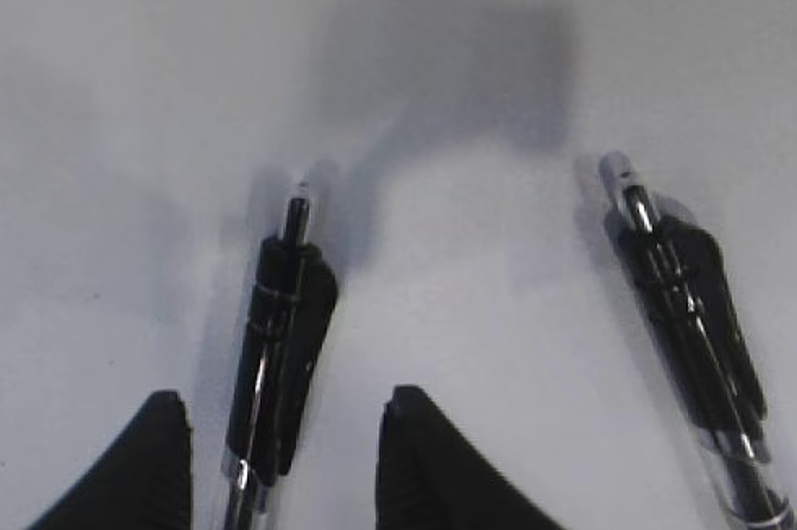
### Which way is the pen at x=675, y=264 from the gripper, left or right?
right

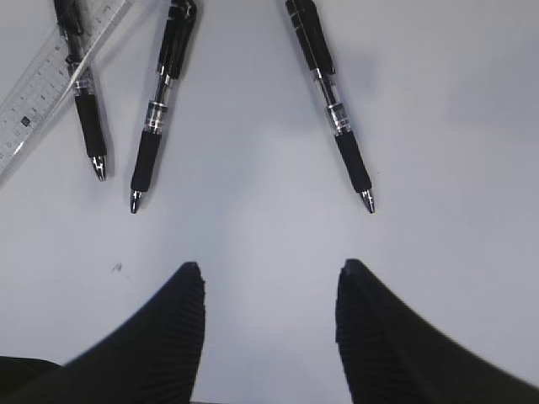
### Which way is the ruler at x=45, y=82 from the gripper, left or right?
left

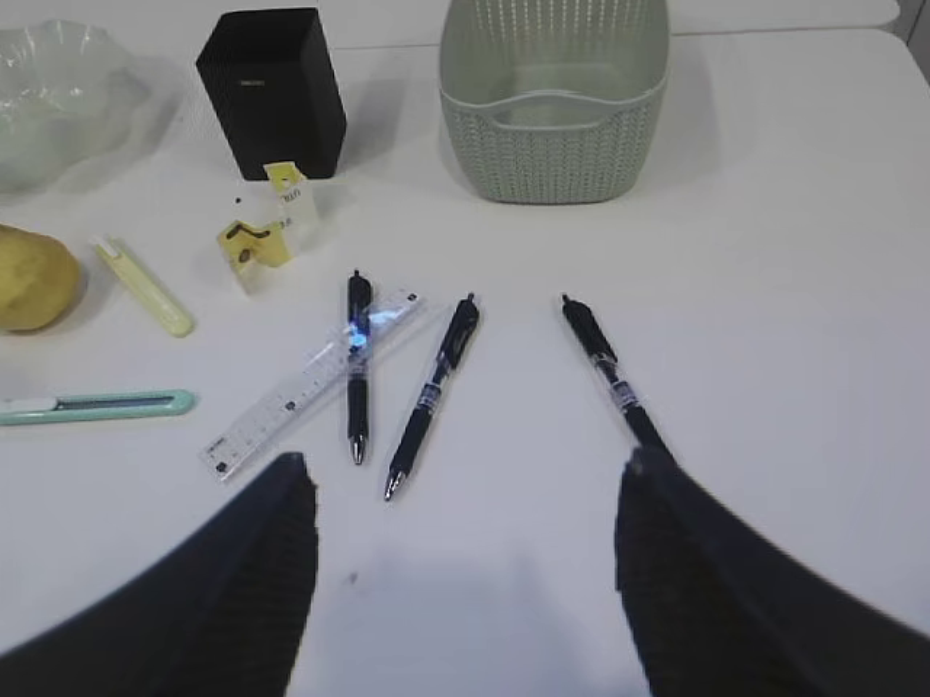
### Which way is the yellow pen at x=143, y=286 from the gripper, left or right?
left

